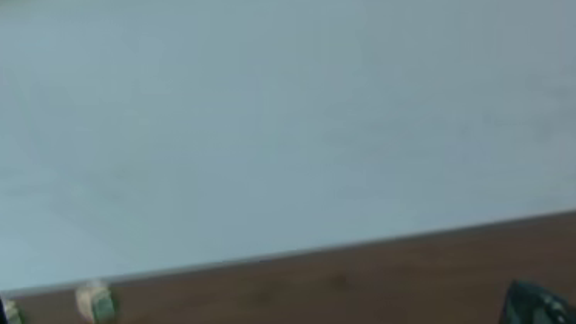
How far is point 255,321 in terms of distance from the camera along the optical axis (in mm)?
530

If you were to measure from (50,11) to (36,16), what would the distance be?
0.055ft

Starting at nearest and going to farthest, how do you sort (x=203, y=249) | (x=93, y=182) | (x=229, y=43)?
(x=229, y=43) → (x=93, y=182) → (x=203, y=249)

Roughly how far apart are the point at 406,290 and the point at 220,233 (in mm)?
230

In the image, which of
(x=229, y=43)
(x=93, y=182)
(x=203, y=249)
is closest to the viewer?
(x=229, y=43)

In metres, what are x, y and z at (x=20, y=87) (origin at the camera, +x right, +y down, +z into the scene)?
(-0.308, -0.086, 0.548)

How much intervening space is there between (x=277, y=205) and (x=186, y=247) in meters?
0.127

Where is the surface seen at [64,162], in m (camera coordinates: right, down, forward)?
(-0.270, 0.001, 0.581)

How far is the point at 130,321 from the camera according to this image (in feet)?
1.805

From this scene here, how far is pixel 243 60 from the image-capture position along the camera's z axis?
1.849 ft

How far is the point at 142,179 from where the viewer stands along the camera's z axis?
596mm

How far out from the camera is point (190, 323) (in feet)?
1.768

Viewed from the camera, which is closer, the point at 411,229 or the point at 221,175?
the point at 221,175

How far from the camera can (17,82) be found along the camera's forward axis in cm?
54.6

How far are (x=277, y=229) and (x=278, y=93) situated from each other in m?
0.173

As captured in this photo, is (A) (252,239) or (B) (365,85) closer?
(B) (365,85)

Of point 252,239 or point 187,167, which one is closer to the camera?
point 187,167

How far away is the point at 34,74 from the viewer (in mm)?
545

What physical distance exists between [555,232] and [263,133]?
14.54 inches

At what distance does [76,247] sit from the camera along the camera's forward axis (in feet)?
2.025

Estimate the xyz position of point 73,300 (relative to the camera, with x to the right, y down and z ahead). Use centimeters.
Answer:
(-26.7, 17.2, 60.5)

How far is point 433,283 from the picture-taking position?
560 millimetres

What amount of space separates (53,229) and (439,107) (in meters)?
0.495
